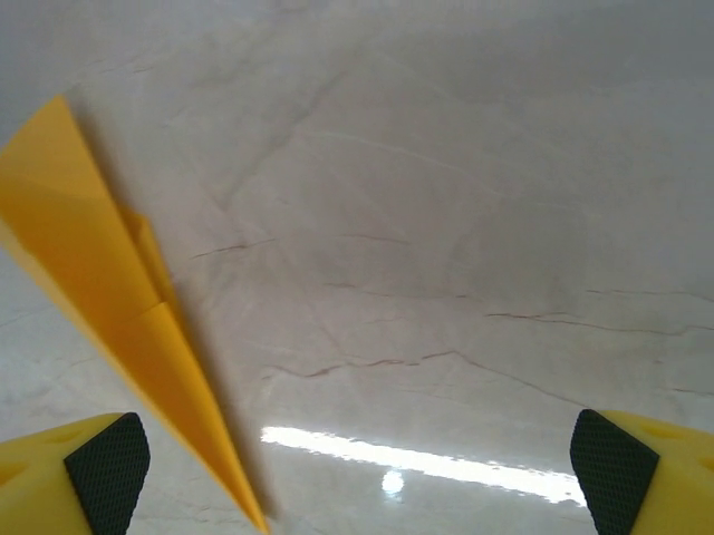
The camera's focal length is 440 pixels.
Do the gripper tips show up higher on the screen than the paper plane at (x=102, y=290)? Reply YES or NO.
NO
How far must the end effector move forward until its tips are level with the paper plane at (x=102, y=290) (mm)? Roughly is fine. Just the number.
93
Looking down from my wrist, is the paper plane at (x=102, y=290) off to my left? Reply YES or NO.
YES
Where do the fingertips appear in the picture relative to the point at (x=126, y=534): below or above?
above
